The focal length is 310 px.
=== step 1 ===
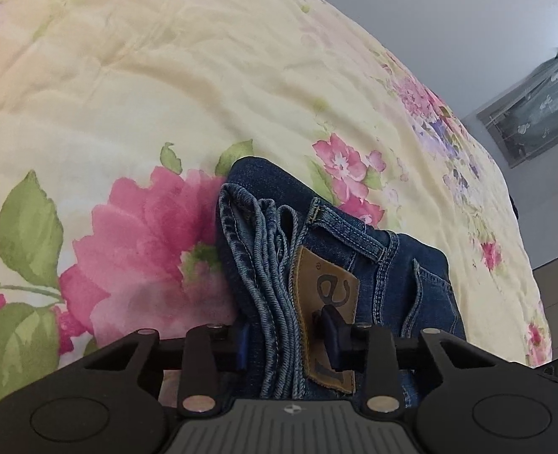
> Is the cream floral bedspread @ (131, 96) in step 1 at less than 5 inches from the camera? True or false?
false
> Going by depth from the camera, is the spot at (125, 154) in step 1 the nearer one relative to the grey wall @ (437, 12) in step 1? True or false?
true
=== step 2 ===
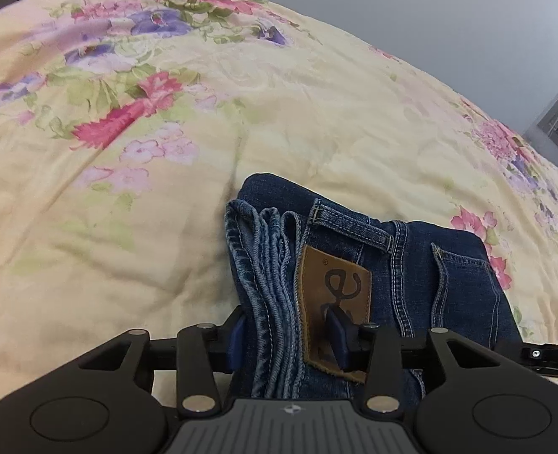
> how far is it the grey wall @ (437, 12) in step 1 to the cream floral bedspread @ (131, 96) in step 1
77.1 inches
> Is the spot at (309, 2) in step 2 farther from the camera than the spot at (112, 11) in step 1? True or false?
true
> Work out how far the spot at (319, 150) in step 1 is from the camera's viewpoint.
11.1 inches
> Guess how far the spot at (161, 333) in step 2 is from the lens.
5.7 inches
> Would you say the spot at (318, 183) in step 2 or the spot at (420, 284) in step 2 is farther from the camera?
the spot at (318, 183) in step 2
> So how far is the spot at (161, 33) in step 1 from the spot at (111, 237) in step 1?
7.1 inches
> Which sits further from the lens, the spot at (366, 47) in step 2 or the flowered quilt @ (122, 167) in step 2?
the spot at (366, 47) in step 2
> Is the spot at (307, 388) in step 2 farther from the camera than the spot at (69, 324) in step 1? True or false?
true
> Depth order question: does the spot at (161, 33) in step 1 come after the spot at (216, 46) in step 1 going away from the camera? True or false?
false
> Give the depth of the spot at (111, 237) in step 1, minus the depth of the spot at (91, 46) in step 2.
-5.4 inches
